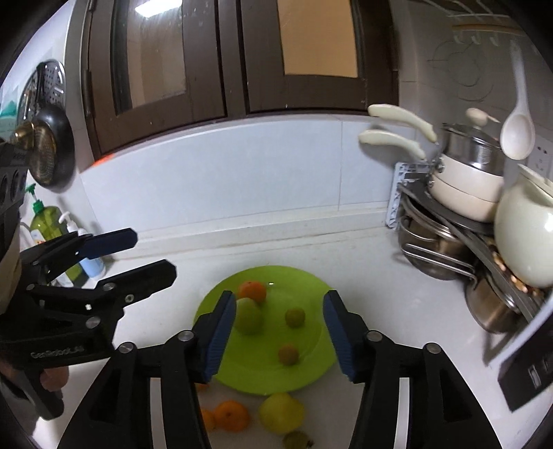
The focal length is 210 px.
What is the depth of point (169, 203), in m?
0.400
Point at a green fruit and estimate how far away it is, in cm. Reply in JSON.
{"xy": [248, 322], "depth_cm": 26.0}
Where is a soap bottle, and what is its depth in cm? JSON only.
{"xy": [99, 273], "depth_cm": 37.8}
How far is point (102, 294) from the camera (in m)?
0.075
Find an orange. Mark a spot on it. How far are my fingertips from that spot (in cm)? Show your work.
Where the fingertips would meet: pixel (281, 295), depth: about 12.9 cm
Orange: pixel (252, 289), depth: about 30.8 cm
Forward = object depth - fingertip depth = 30.8 - 12.9 = 17.9 cm
Right of the fingertips: about -4.2 cm
Down from the fingertips: about 4.1 cm
Total distance = sqrt(forward^2 + right^2 + down^2) = sqrt(17.9^2 + (-4.2)^2 + 4.1^2) = 18.8 cm
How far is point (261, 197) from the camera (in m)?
0.422
